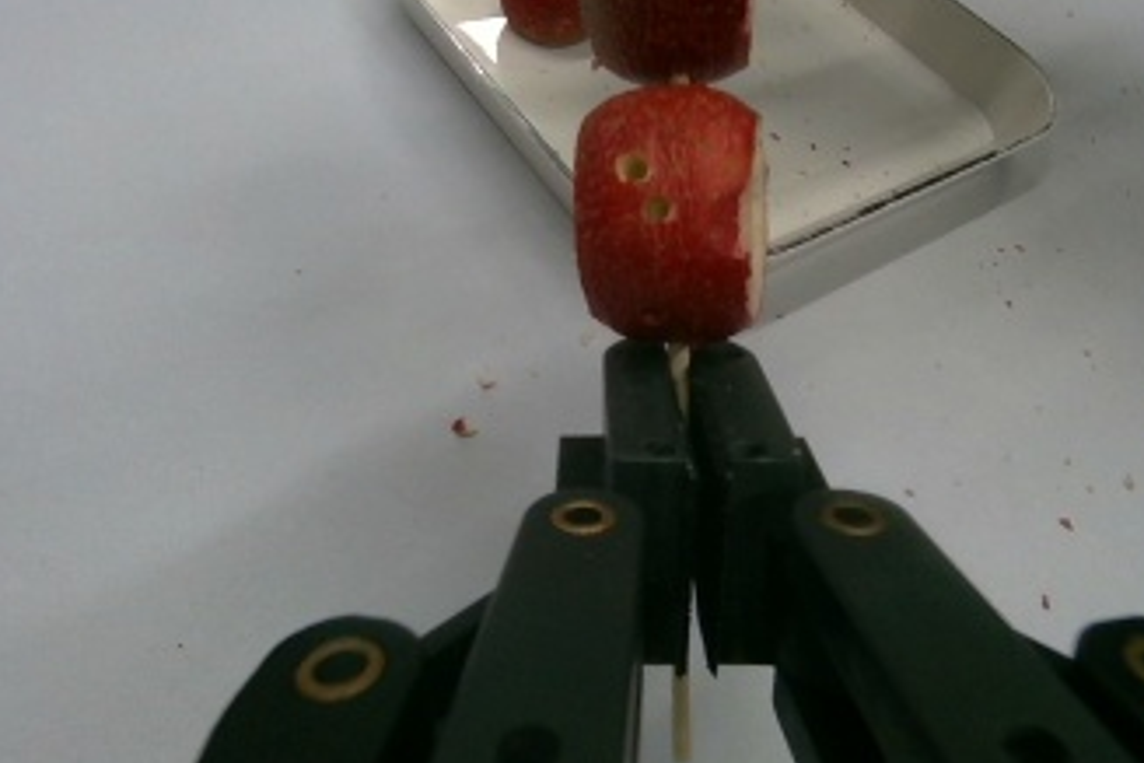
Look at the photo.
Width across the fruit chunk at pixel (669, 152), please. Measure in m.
0.021 m.
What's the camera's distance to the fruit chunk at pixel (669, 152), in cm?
8.1 cm.
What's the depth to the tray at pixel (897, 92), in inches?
8.7 in.
